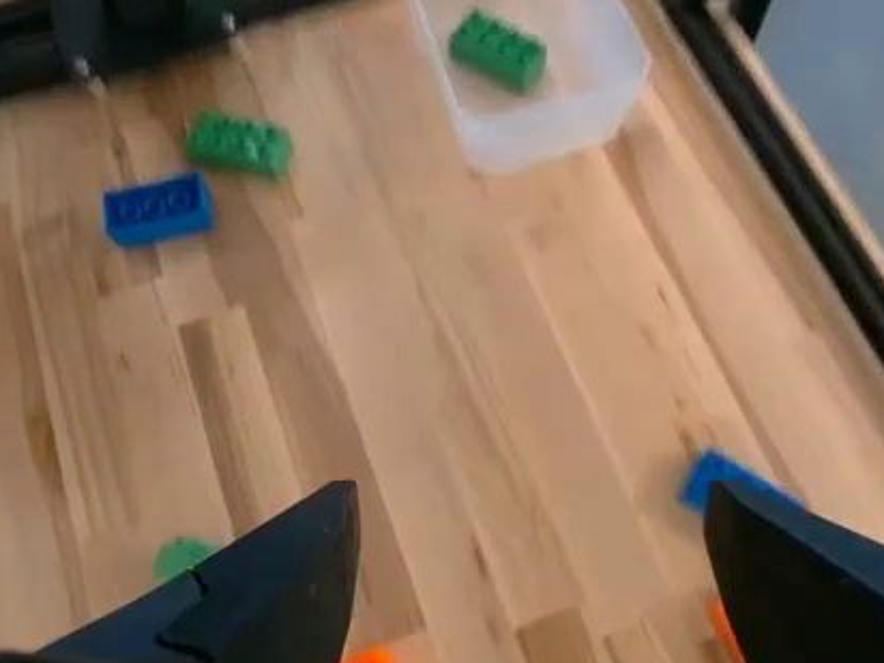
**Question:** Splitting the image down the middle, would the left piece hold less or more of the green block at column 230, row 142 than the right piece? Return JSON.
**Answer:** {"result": "more"}

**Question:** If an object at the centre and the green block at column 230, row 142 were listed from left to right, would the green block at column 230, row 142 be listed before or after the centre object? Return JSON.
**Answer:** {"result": "before"}

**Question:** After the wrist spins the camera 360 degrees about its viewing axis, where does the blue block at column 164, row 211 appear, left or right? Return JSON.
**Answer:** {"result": "left"}

